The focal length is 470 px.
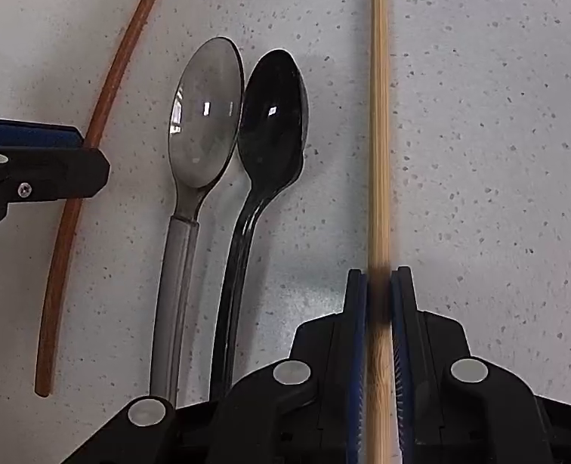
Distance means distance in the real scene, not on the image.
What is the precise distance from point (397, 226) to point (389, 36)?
60 mm

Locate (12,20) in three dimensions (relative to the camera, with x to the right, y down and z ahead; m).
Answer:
(-0.173, -0.117, 0.226)

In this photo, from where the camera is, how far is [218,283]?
0.511 feet

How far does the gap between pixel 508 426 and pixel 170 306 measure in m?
0.118

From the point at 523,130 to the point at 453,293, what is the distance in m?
0.051

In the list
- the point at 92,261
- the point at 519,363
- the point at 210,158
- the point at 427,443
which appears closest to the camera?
the point at 427,443

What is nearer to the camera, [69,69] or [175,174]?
[175,174]

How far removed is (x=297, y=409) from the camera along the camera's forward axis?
0.078 metres

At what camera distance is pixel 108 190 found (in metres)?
0.179

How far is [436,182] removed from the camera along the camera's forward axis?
12.7cm

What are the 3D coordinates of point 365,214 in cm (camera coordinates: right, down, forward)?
(2.3, -0.5, 13.6)

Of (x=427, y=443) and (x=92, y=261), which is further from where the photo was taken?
(x=92, y=261)

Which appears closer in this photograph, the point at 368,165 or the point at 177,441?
the point at 177,441

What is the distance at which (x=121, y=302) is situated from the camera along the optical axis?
0.573ft

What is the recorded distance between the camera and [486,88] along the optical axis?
0.121 m

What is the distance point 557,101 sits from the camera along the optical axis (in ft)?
0.369

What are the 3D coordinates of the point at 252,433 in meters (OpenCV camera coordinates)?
(-0.006, 0.032, 0.069)

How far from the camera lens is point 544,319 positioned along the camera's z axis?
0.114 m

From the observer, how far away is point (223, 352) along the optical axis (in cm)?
14.6

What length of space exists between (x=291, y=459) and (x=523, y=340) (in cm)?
8.0

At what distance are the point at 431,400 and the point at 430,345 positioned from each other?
1.5 cm

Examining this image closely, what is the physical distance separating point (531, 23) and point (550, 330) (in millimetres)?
92

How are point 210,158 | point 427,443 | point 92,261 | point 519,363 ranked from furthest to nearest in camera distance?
point 92,261
point 210,158
point 519,363
point 427,443
